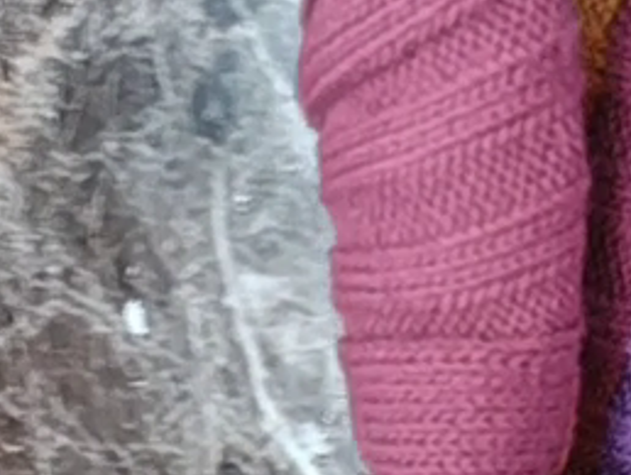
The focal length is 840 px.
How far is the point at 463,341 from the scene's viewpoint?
0.232ft

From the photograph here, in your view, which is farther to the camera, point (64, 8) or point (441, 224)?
point (64, 8)

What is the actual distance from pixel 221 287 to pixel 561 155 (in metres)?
0.060

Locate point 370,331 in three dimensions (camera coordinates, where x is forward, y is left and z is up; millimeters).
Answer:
(76, -5, -9)

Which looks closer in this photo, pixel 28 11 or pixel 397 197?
pixel 397 197

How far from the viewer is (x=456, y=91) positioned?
6.9 centimetres

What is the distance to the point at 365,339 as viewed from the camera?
7.6cm

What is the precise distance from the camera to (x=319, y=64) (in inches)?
2.96

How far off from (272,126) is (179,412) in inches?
1.70

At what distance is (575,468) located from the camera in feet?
0.274

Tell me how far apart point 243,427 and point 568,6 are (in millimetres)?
73

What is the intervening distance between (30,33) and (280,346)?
7.0cm

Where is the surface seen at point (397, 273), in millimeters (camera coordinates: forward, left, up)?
(73, -7, -3)

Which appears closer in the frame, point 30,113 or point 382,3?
point 382,3

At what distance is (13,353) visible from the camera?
136 millimetres

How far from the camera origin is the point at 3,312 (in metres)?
0.138

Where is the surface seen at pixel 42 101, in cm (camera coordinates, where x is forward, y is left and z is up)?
(13.4, 4.6, 2.2)

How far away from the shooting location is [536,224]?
0.228ft

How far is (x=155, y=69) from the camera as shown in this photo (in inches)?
4.83

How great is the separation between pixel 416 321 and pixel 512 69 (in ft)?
0.076
